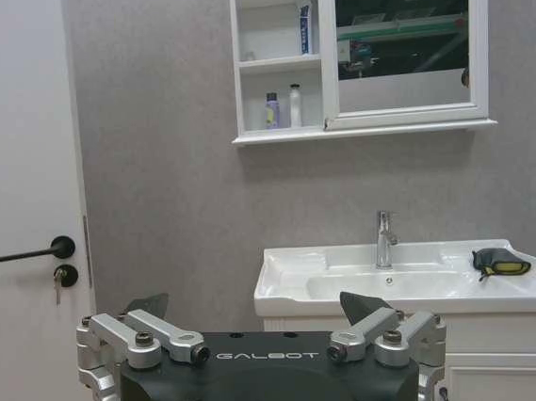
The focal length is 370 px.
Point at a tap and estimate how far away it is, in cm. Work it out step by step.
Pixel: (386, 238)
Edges: (386, 268), (387, 211)
Span in pixels = √((387 - 386)² + (268 - 211)²) = 57 px
Real span ≈ 19.1 cm
Distance from the camera = focal length × real span / span in pixels = 370 × 19.1 / 57 = 124.0 cm
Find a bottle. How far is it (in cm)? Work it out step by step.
Pixel: (273, 111)
Edges: (272, 92), (272, 128)
Span in pixels = 128 - 92 = 36 px
Real span ≈ 11.9 cm
Distance from the camera = focal length × real span / span in pixels = 370 × 11.9 / 36 = 122.3 cm
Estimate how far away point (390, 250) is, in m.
1.204
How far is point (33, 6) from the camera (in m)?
0.777
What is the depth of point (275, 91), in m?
1.280
